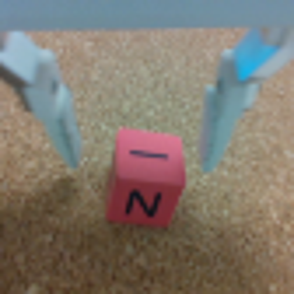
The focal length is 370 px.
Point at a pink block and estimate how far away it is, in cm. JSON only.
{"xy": [148, 183], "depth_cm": 17.1}
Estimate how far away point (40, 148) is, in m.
0.22
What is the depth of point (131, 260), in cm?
18.0
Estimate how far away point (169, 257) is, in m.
0.19
